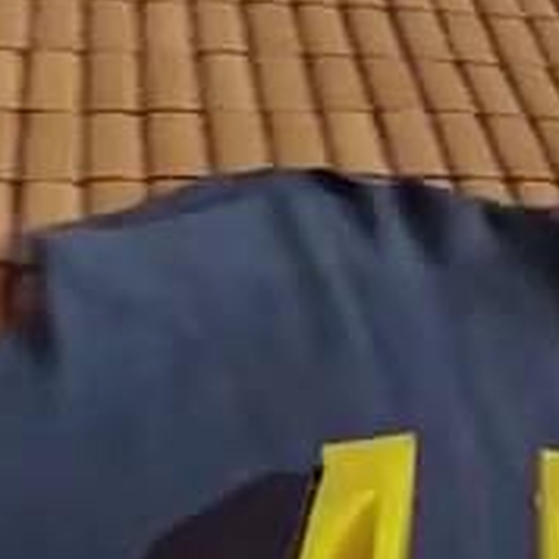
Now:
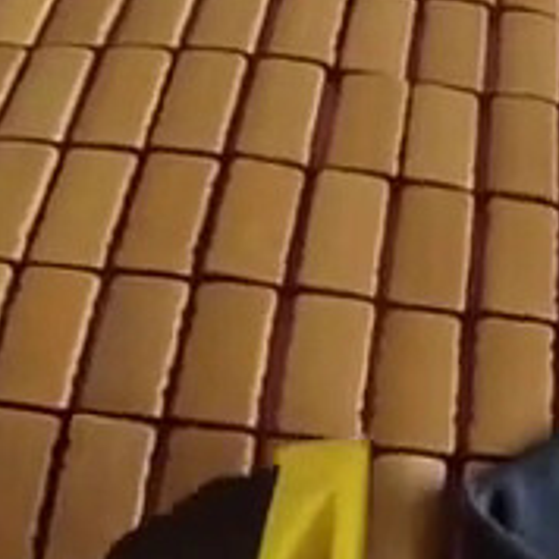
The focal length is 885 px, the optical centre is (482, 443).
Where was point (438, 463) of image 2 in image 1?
out of view
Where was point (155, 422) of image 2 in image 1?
out of view
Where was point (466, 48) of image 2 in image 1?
out of view
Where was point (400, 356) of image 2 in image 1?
out of view
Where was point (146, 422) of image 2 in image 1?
out of view
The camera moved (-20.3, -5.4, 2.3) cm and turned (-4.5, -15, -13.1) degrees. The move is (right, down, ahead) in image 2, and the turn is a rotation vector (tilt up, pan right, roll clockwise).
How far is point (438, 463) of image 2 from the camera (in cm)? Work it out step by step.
Same point in image 1: out of view, so can't triangulate
Depth by eye ≈ 24.1 cm
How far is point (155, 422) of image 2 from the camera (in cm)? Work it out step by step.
Same point in image 1: out of view, so can't triangulate
Depth by eye ≈ 23.0 cm
